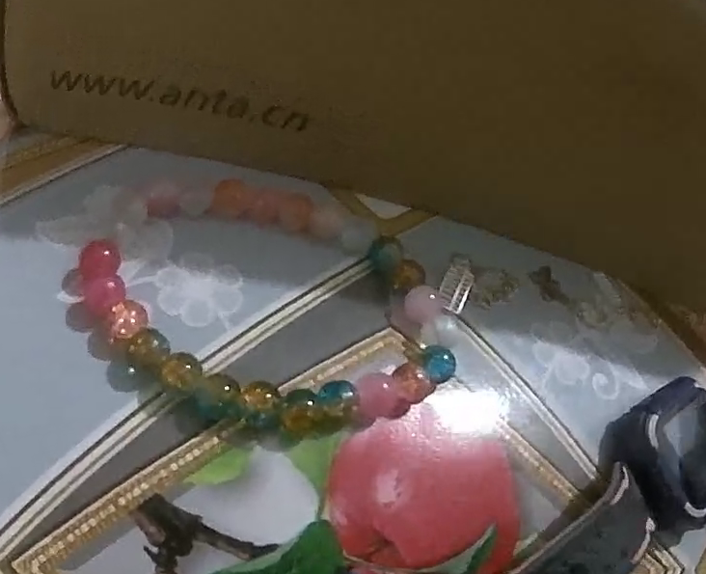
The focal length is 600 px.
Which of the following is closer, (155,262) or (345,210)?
(155,262)

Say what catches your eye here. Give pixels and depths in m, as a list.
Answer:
- cardboard box (414, 35): 0.138 m

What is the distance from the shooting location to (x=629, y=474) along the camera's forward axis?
0.441ft

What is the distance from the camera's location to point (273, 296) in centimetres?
14.9

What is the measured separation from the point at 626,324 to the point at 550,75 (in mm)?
95

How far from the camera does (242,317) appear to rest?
0.142 m

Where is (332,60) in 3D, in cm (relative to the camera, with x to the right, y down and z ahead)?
(-0.7, -5.9, 14.6)

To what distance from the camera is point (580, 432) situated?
0.506 feet

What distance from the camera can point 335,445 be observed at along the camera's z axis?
12.9 centimetres

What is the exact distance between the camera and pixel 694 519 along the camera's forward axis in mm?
135

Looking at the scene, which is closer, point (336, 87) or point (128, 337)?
point (128, 337)

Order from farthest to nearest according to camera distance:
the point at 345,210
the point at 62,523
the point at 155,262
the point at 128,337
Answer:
the point at 345,210, the point at 155,262, the point at 128,337, the point at 62,523

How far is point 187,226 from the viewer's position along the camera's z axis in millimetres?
155

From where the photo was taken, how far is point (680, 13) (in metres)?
0.120

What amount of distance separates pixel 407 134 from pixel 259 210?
0.045 metres

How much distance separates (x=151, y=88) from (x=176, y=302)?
6.2cm

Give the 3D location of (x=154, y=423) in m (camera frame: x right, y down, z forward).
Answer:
(-0.043, 0.027, 0.119)

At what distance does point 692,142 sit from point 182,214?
145 mm
